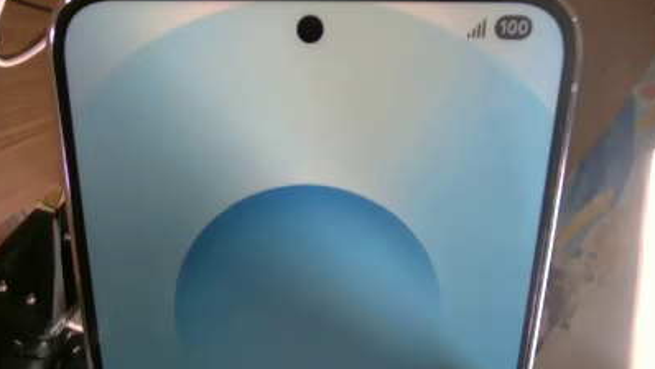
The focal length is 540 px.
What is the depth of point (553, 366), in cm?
305.4
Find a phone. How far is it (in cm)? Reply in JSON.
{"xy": [313, 130], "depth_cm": 7.5}
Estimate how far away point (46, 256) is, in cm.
36.7
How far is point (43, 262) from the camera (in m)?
0.368
